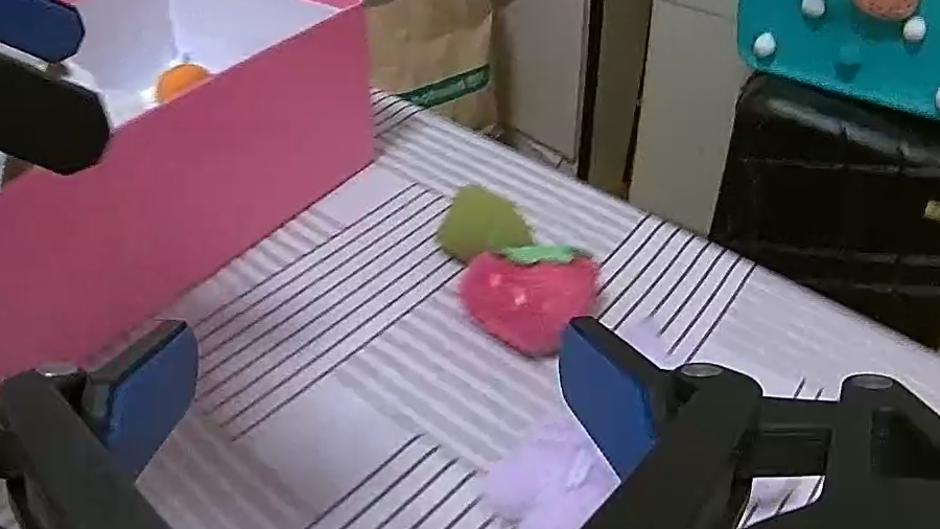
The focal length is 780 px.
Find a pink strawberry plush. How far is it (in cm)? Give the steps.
Position in the image: (522, 295)
Endpoints: (490, 333), (567, 248)
Apparent size = √((567 - 490)² + (333 - 248)²) = 115 px
Real size ≈ 5.2 cm
Depth = focal length × real size / apparent size = 780 × 5.2 / 115 = 35.3 cm
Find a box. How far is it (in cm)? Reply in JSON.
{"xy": [41, 267], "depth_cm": 30.8}
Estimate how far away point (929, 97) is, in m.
0.675
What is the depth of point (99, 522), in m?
0.064
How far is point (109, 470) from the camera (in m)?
0.076
